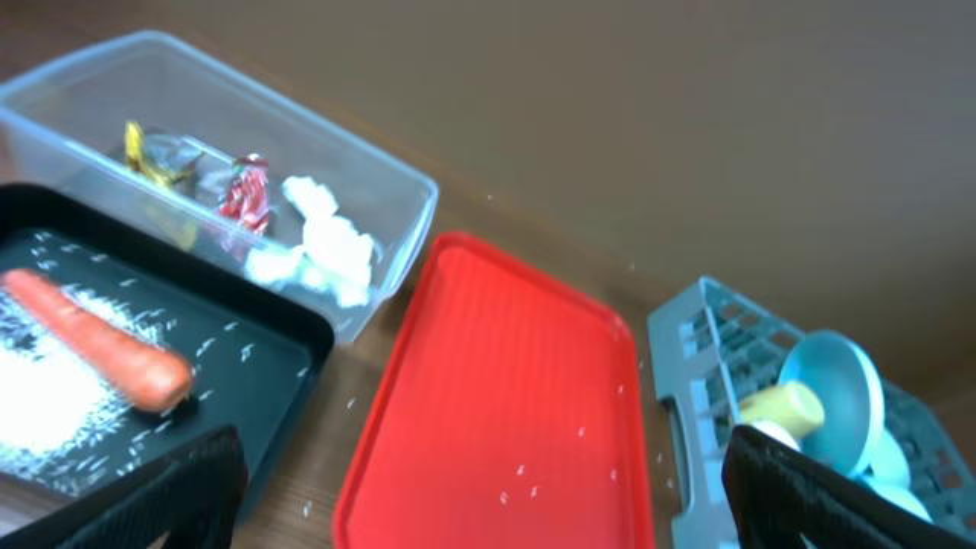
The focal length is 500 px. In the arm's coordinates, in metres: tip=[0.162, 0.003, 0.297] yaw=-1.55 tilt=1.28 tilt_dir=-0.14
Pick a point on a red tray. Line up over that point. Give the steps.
Red tray: at (499, 462)
Where the gripper would land: below the picture
Offset right in the picture ≈ 0.178 m
Offset up in the picture ≈ 0.158 m
Picture right, in the arm's axes = (cos(yaw), sin(yaw)) = (cos(-1.55), sin(-1.55)) = (0.021, -1.000)
Picture up, in the arm's axes = (-sin(yaw), cos(yaw)) = (1.000, 0.021)
Move = offset right · picture right + offset up · picture up = 0.178 · (0.021, -1.000) + 0.158 · (1.000, 0.021) = (0.162, -0.175) m
New position = tip + move = (0.162, 0.003) + (0.162, -0.175) = (0.324, -0.172) m
Distance to move = √(0.162² + (-0.175)²) = 0.238 m
Lined up to begin with (within 0.02 m)? 0.238 ≥ 0.02, so no
